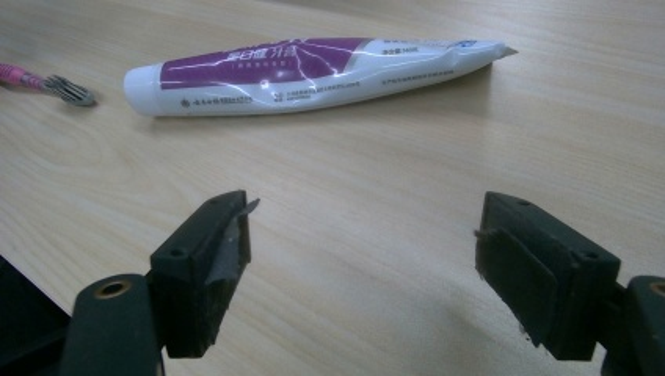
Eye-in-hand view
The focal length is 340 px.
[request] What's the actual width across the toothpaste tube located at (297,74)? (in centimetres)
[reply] 3.4
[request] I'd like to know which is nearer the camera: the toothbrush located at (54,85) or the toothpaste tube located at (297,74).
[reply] toothpaste tube
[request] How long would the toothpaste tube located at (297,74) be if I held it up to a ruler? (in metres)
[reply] 0.197
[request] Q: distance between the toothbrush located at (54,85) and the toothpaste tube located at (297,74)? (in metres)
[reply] 0.165
